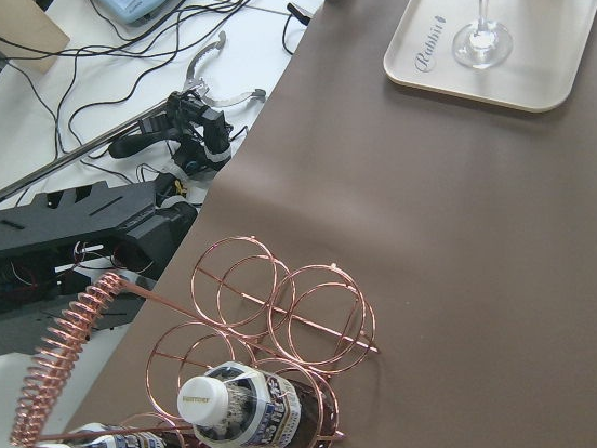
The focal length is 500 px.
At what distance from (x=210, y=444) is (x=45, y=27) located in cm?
91.3

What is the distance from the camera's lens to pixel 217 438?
34.4 centimetres

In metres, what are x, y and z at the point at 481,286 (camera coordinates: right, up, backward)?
(0.187, -0.063, -0.512)

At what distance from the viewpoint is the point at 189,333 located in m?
0.58

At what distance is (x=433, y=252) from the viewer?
0.54m

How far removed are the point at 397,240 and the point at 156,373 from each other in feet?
1.02

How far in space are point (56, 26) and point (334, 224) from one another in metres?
0.76

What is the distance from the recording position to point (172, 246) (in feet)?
2.17

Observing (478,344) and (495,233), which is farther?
(495,233)

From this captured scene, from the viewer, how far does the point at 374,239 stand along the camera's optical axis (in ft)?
1.85

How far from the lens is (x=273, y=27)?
34.31 inches

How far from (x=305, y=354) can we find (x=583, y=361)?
0.27 metres

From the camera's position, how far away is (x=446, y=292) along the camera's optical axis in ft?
1.71

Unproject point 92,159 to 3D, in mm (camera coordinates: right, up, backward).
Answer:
(-357, 112, -874)

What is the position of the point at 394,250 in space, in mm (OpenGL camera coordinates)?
(105, -29, -553)

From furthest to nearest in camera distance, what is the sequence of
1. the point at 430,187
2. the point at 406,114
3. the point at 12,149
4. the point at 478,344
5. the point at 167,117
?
the point at 12,149, the point at 167,117, the point at 406,114, the point at 430,187, the point at 478,344

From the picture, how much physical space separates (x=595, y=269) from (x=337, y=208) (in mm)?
272

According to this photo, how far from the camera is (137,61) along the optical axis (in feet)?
3.09

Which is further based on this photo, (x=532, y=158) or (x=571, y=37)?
(x=571, y=37)

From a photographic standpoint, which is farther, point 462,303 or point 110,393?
point 110,393

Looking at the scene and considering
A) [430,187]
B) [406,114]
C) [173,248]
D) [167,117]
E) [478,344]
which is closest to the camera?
[478,344]

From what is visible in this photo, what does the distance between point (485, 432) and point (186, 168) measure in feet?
1.77

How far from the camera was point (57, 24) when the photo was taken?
3.419ft
